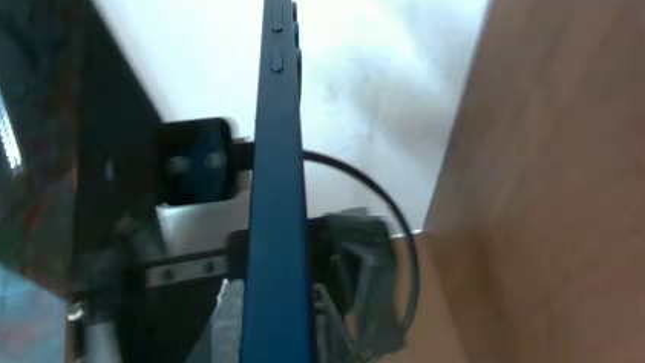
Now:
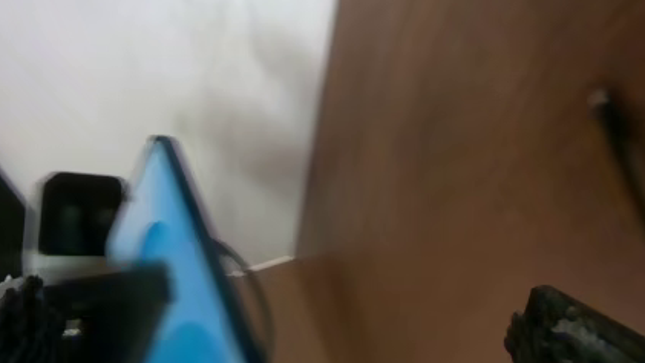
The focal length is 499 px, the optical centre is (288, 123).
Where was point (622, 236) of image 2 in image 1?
out of view
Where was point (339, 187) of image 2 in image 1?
[488, 154]
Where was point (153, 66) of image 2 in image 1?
[313, 31]
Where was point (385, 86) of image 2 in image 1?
[556, 48]
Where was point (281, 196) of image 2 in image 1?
[420, 162]
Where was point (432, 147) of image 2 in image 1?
[614, 112]
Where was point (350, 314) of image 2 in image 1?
[491, 284]
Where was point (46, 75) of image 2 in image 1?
[219, 40]
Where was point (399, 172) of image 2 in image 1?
[566, 138]
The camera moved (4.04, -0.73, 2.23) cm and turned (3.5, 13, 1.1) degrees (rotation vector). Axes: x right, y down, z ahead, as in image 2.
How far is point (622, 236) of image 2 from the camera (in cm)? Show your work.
Same point in image 1: out of view, so can't triangulate
Depth ≈ 23.7 cm
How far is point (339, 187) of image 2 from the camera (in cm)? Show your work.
Same point in image 1: (488, 154)
Lens distortion: small
Without the rotation = (488, 154) rotated by (-3.5, -13, -1.1) degrees = (367, 179)
Disparity in x = 367 − 339 = 28 px
Pixels from centre = 367 − 288 = 79 px
Depth = (focal length × move right − pixels from centre × move ahead) / disparity = (499 × 4.04 − 79 × 2.23) / 28 = (2015.96 − 176.17) / 28 = 1839.79 / 28 = 65.7 cm
